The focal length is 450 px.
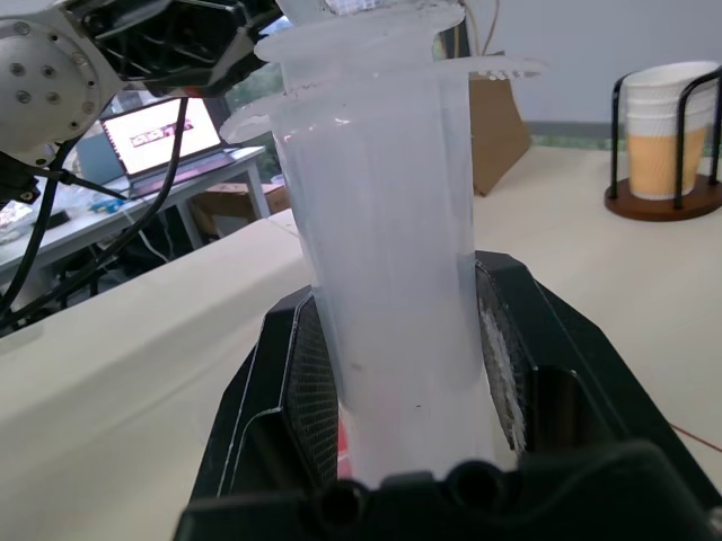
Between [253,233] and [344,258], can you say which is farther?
[253,233]

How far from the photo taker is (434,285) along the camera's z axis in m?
0.083

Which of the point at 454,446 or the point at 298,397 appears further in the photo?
the point at 454,446

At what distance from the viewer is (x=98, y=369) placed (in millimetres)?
407

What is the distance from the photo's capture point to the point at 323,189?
0.079m

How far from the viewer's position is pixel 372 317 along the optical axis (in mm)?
84

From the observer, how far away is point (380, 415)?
0.304 ft

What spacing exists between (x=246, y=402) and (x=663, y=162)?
51.3cm

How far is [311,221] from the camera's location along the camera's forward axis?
8.3cm

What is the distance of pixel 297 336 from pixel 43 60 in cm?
21.3

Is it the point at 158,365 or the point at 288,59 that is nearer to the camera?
the point at 288,59

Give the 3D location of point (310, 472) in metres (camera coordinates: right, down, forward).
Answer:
(-0.007, 0.030, 0.066)

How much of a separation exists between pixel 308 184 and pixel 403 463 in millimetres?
63

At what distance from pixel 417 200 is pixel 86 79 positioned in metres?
0.213

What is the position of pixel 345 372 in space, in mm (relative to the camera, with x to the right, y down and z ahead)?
(-2, 21, 91)

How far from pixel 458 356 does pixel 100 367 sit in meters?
0.415

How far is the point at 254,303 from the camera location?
0.469m

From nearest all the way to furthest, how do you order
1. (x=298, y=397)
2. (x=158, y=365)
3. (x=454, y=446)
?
(x=298, y=397)
(x=454, y=446)
(x=158, y=365)

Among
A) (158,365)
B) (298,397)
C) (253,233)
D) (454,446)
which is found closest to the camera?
(298,397)

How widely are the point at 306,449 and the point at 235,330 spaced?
0.378 meters

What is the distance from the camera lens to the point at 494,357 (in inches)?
3.21

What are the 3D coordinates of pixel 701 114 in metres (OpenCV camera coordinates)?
(0.323, -0.145, 0.412)

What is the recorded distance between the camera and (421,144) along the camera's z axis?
0.247ft
